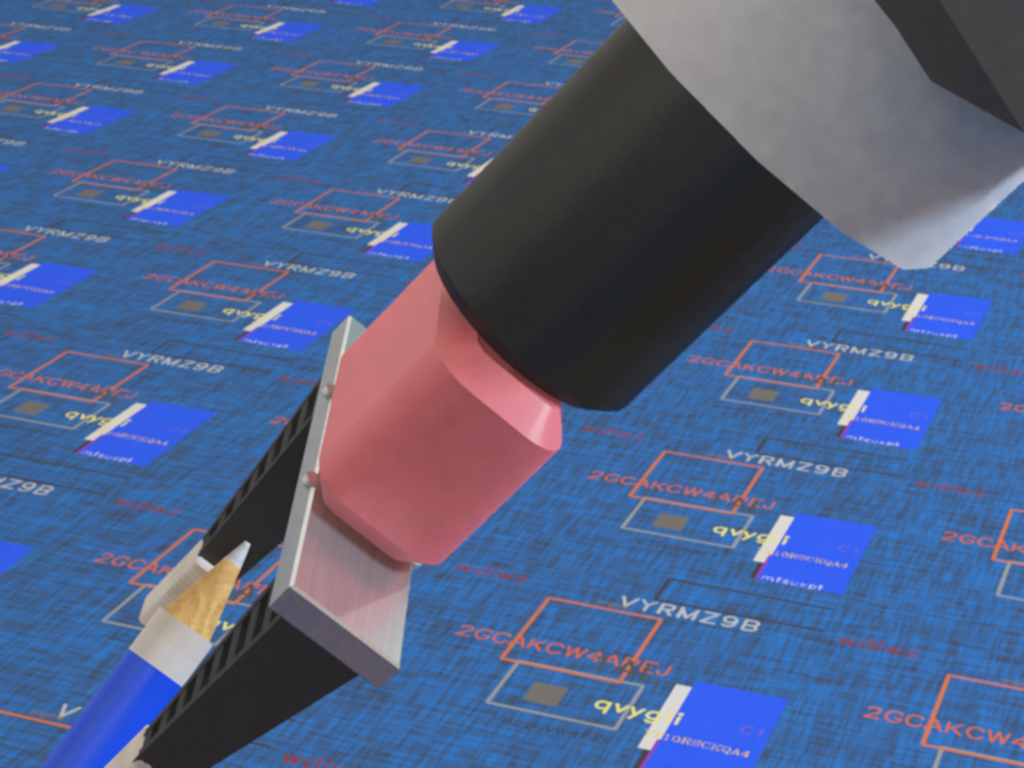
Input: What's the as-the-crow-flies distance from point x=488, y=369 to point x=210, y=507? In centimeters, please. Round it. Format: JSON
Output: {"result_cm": 102}
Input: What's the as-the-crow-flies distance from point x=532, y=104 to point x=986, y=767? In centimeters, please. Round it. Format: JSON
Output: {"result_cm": 134}
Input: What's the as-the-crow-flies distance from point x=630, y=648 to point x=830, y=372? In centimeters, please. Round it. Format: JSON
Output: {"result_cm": 46}
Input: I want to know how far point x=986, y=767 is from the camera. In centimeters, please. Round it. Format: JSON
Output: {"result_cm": 108}
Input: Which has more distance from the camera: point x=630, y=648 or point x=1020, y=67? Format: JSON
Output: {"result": "point x=630, y=648"}
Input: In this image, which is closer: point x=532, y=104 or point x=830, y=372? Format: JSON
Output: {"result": "point x=830, y=372"}
